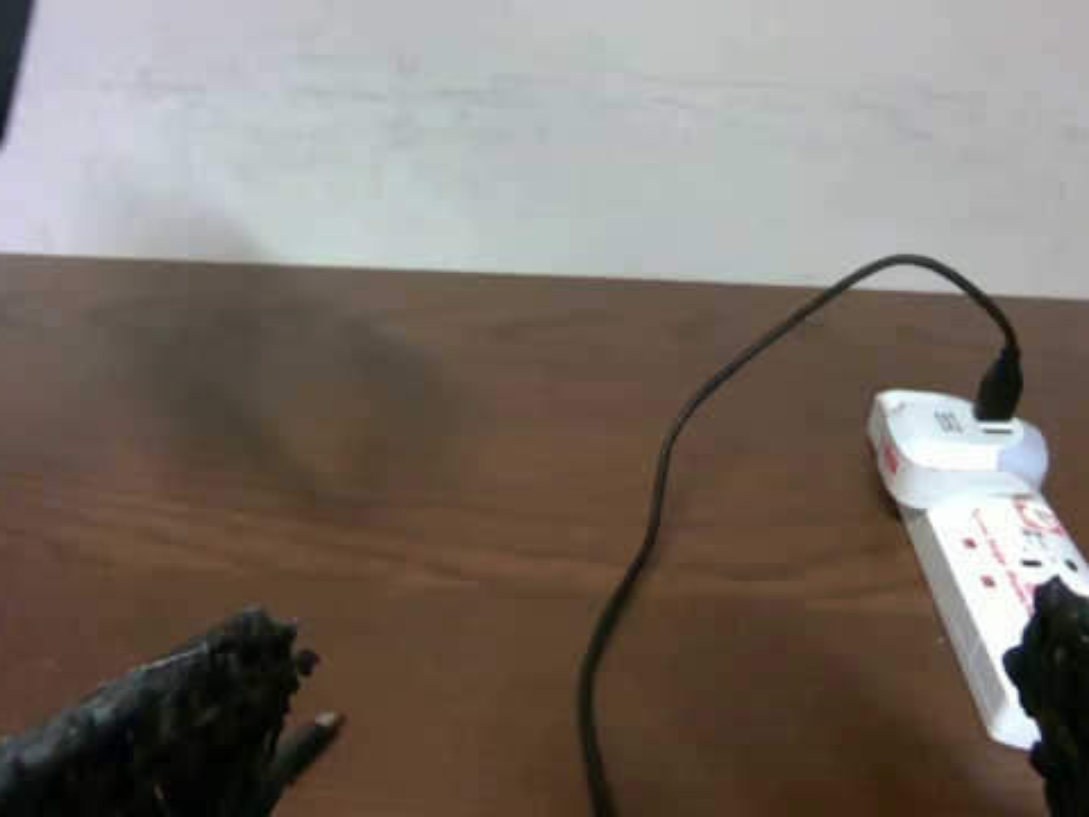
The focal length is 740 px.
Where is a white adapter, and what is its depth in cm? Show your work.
Pixel: (963, 466)
Opposite edges: (928, 581), (1060, 527)
Span in pixels = sqrt((1060 - 928)**2 + (581 - 527)**2) = 143 px
True span ~ 6.6 cm
Depth = focal length * true span / span in pixels = 740 * 6.6 / 143 = 34.2 cm
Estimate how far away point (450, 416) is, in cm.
44.0
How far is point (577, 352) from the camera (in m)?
0.510
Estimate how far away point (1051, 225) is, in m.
0.573
